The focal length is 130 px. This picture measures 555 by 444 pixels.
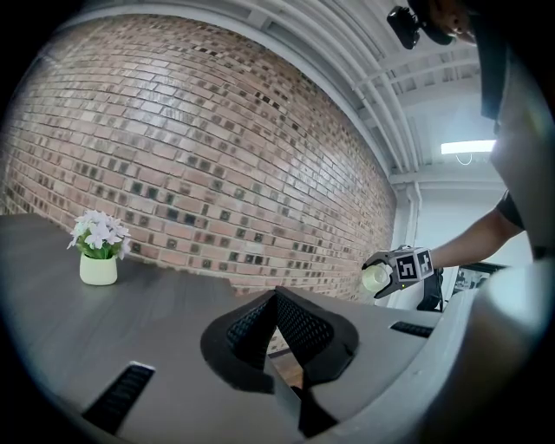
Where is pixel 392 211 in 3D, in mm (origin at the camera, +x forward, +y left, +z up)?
(2022, -2207, 178)

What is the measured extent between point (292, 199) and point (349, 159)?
31.24 inches

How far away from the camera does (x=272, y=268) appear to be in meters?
0.724

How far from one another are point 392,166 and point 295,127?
7.674 feet

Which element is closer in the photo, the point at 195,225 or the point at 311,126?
the point at 195,225

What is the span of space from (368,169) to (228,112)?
1.564 meters

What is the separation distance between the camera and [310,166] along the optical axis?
0.810 metres

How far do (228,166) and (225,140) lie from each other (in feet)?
0.414

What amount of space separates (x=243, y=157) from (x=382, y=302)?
327.7 cm

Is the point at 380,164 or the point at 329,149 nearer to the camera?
the point at 329,149

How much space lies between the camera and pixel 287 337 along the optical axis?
3.04 inches

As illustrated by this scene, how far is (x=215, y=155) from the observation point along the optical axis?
0.521m

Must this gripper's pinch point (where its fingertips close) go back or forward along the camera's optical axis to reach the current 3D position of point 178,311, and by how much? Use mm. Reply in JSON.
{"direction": "forward", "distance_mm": 155}

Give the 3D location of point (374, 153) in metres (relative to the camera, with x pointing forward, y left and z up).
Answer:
(1.413, -1.311, 0.900)

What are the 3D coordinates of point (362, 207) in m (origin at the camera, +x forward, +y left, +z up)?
(1.241, -0.901, 0.136)

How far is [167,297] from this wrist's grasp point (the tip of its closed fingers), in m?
0.431

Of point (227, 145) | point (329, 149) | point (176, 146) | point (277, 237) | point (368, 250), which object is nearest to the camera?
point (176, 146)

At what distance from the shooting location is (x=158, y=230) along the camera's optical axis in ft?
1.401

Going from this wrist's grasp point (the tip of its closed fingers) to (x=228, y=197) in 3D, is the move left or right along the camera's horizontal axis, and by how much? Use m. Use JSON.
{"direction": "left", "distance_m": 0.229}

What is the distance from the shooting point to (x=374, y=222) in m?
1.474

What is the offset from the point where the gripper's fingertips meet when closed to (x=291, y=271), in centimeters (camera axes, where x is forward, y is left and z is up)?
(68.9, -8.7, -27.5)

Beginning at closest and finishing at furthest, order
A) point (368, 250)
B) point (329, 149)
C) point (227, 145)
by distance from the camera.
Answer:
point (227, 145) < point (329, 149) < point (368, 250)

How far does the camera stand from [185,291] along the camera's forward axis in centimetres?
36.3

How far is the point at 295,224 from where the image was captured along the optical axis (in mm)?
782

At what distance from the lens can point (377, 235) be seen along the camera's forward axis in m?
1.593

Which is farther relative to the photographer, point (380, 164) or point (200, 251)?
point (380, 164)

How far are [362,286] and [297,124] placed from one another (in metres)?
2.000
